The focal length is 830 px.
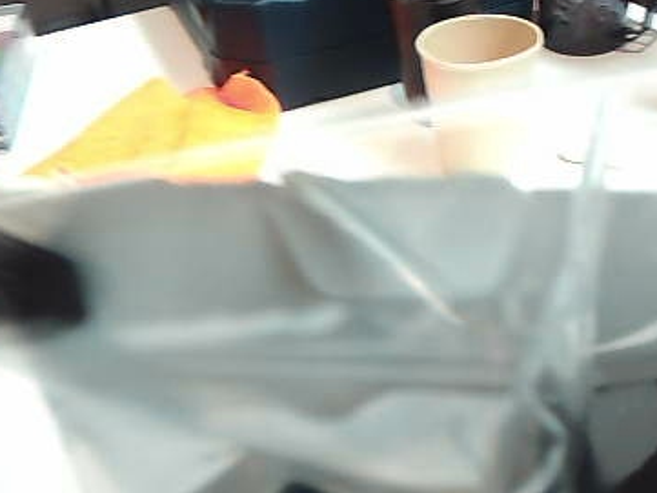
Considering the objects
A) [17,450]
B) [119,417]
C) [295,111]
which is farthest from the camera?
[295,111]

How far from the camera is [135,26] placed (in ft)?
2.742

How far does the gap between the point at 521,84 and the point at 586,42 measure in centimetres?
21.7

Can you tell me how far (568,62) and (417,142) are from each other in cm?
17.2

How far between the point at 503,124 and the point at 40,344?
428 mm

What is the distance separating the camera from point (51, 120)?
2.256 ft

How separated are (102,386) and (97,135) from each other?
548mm

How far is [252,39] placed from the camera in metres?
0.623

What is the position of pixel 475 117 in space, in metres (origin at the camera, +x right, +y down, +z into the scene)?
(0.090, -0.079, 0.500)

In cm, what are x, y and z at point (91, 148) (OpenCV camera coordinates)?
(-17.2, -7.2, 62.3)

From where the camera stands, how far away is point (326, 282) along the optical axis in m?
0.104

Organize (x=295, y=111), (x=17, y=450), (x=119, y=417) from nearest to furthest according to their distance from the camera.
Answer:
(x=119, y=417)
(x=17, y=450)
(x=295, y=111)

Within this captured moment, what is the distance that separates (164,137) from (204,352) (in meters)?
0.527

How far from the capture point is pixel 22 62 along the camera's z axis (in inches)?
29.44

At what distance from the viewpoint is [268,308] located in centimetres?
10.7

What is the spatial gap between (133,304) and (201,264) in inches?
0.45

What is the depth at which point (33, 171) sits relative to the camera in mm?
606

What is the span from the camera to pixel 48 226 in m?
0.104

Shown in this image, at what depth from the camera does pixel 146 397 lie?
0.116 m

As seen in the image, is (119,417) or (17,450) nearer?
(119,417)

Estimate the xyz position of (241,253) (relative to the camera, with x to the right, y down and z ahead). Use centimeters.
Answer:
(-1.1, 0.1, 10.4)
